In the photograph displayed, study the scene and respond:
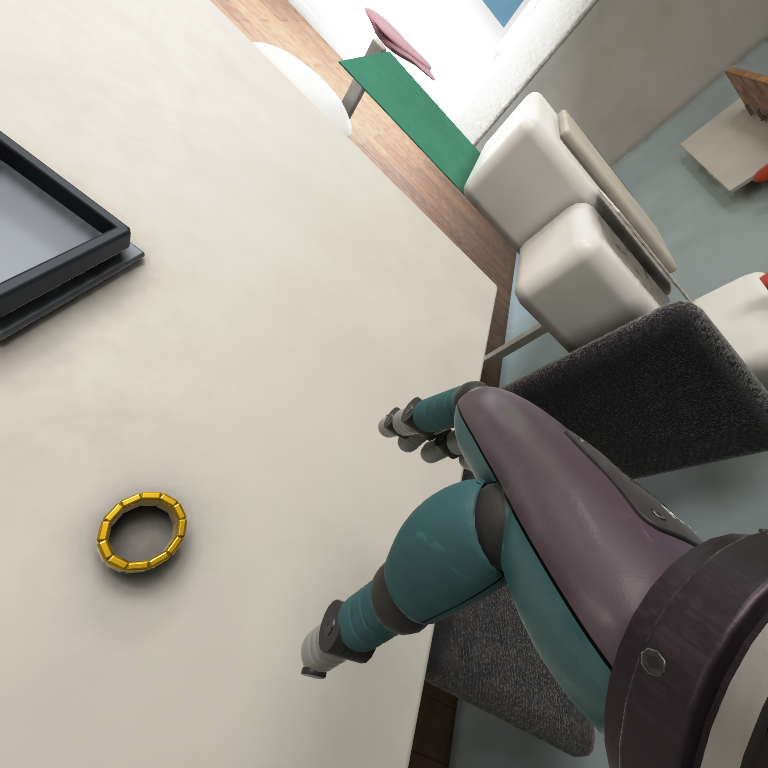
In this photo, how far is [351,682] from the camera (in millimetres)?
292

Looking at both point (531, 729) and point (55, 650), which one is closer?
point (55, 650)

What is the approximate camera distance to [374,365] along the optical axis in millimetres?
467

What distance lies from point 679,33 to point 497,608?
11.811 ft

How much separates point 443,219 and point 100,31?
2.562 m

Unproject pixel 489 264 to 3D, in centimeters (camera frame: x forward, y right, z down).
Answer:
(286.9, 86.3, -97.7)

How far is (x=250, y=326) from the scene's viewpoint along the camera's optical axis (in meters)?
0.381

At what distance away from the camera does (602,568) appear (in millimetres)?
65

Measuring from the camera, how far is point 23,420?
243mm

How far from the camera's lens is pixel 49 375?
0.262 metres

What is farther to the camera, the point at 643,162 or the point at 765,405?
the point at 643,162

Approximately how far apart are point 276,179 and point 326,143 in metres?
0.194

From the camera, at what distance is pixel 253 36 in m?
2.215

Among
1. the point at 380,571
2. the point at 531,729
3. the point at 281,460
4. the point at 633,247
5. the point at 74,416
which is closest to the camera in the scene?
the point at 380,571

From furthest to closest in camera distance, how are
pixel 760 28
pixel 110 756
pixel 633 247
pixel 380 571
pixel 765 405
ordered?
1. pixel 760 28
2. pixel 633 247
3. pixel 765 405
4. pixel 110 756
5. pixel 380 571

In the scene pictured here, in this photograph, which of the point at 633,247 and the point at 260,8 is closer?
the point at 633,247

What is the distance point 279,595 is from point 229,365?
0.212 meters

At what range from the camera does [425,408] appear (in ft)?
0.543

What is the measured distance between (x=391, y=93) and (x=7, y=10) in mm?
798

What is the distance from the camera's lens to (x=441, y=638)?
60.9 centimetres

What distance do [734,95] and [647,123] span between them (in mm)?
602

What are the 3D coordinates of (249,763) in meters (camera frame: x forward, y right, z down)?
(0.236, -0.090, 0.255)

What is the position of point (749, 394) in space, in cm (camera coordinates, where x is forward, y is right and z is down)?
(70.2, 73.2, 2.1)
